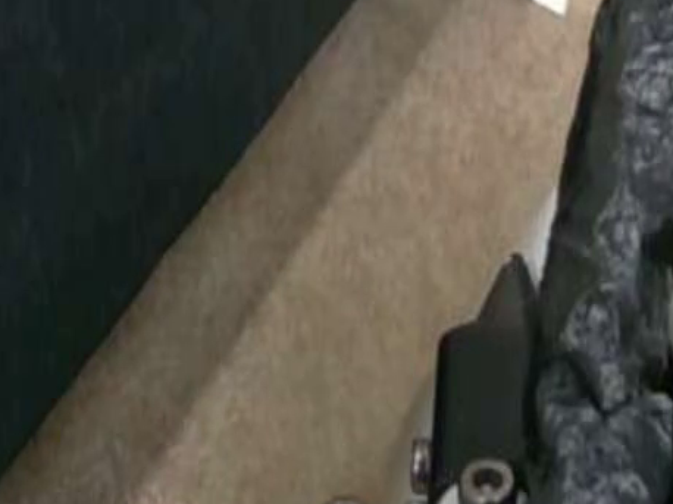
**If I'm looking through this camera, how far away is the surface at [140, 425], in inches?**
I'd estimate 17.6 inches.

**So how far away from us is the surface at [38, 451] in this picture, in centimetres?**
It's roughly 43.5 centimetres from the lens.

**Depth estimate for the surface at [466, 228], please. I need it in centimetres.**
Approximately 53.9 centimetres.

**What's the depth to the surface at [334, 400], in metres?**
The depth is 0.469 metres.

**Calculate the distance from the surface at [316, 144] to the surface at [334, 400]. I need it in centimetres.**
Roughly 15.2 centimetres.

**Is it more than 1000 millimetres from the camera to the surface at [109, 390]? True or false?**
False

